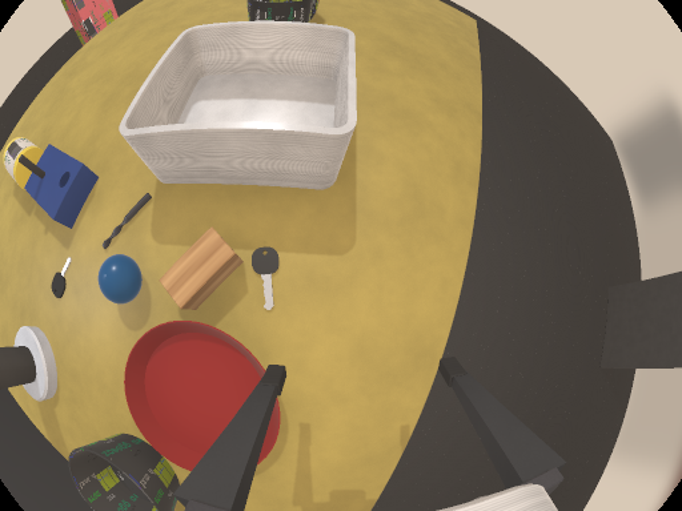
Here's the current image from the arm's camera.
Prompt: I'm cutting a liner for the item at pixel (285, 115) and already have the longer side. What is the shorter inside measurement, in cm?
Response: 15 centimeters.

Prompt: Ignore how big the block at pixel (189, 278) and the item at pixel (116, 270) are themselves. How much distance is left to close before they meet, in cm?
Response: 3 centimeters.

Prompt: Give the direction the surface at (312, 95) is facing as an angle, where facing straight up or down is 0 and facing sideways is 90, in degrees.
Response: 0°.

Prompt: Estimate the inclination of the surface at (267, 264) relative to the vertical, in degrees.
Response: 90°.

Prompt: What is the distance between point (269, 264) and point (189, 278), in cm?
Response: 7 centimeters.

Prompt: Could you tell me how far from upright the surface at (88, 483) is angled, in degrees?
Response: 8°.

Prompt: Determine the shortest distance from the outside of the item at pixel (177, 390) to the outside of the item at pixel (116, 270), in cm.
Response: 3 centimeters.

